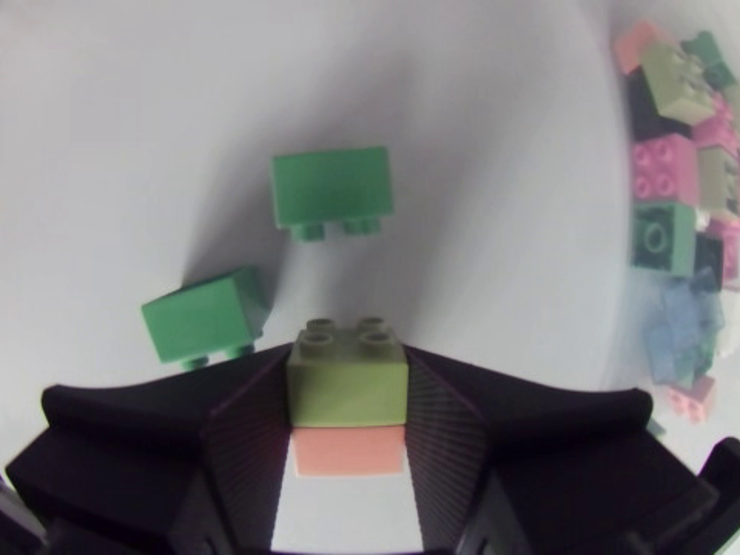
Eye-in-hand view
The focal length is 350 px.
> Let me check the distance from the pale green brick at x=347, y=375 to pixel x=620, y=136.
169 millimeters
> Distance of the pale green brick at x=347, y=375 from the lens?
80 millimeters
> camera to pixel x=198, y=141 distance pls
109 millimeters
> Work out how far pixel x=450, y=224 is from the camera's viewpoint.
126 millimeters
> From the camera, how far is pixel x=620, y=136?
133 millimeters
